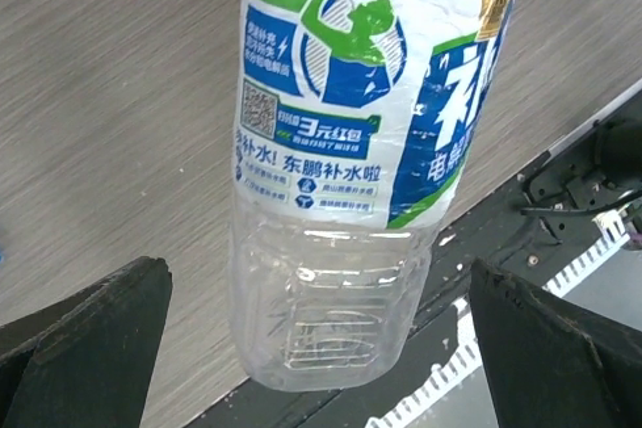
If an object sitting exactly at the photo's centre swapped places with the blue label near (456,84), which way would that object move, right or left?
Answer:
right
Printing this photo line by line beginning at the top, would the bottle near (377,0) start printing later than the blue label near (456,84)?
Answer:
no
